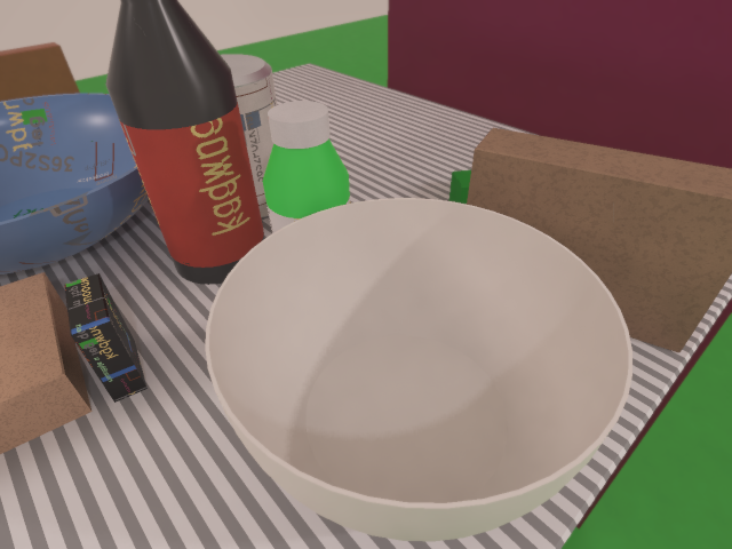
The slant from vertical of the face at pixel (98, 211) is 23 degrees.
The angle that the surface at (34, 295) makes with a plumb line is 90 degrees.
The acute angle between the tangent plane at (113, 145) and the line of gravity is 47 degrees.
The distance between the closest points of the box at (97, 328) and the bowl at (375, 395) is 62mm.
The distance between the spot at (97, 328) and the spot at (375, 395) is 134mm.
